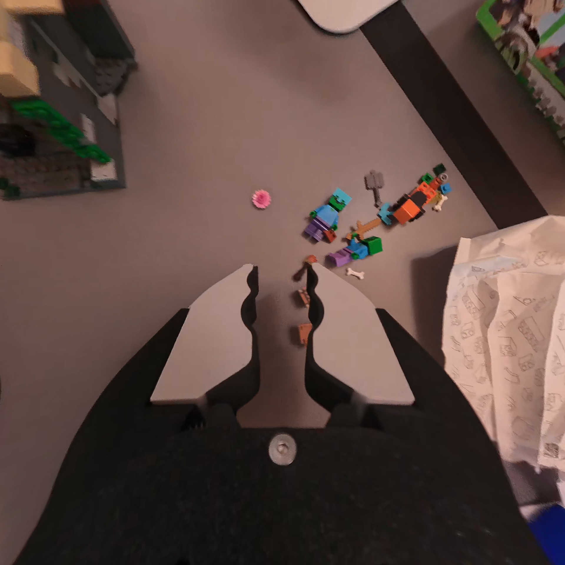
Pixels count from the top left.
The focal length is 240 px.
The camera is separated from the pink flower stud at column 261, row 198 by twenty centimetres.
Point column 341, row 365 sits seven centimetres from the camera.
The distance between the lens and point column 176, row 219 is twenty centimetres.
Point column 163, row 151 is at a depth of twenty centimetres.
